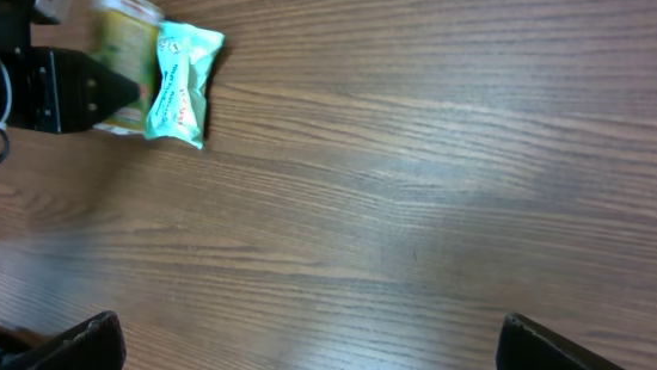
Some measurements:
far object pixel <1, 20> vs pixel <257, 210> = pixel <257, 210>
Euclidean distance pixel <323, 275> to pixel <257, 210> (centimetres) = 9.4
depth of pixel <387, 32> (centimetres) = 36.1
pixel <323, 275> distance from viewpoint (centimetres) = 37.6
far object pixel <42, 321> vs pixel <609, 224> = pixel <42, 321>
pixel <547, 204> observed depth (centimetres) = 32.4
